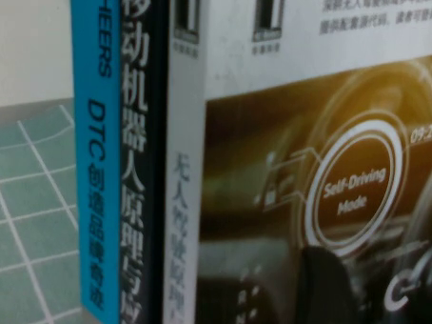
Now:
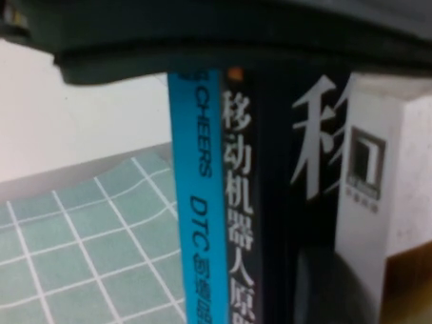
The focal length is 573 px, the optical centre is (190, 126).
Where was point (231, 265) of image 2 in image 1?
[123, 170]
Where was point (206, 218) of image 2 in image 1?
[104, 124]
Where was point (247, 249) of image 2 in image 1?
[140, 151]
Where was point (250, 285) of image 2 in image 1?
[141, 190]
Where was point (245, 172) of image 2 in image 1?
[141, 65]
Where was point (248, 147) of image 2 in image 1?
[146, 35]
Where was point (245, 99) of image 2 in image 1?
out of view
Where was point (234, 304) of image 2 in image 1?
[124, 213]
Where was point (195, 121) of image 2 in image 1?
[96, 13]
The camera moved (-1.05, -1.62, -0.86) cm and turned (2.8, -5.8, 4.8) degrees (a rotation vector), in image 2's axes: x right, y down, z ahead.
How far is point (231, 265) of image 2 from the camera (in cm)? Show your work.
In image 1: (123, 170)
Lens distortion: small
Corrected for the turn = (123, 170) rotated by (-2.8, 5.8, -4.8) degrees = (186, 201)
Disparity in y = 201 − 265 = -64 px
Pixels from centre = 201 − 126 = 75 px
Depth = (focal length × move down − pixels from centre × move ahead) ÷ disparity = (573 × (-1.62) − 75 × (-0.86)) ÷ (-64) = (-928.26 − (-64.5)) ÷ (-64) = -863.76 ÷ (-64) = 13.5 cm
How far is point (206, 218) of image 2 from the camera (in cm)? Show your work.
In image 1: (104, 124)
Lens distortion: small
Corrected for the turn = (104, 124) rotated by (-2.8, 5.8, -4.8) degrees = (164, 157)
Disparity in y = 157 − 218 = -61 px
Pixels from centre = 157 − 126 = 31 px
Depth = (focal length × move down − pixels from centre × move ahead) ÷ disparity = (573 × (-1.62) − 31 × (-0.86)) ÷ (-61) = (-928.26 − (-26.66)) ÷ (-61) = -901.6 ÷ (-61) = 14.8 cm
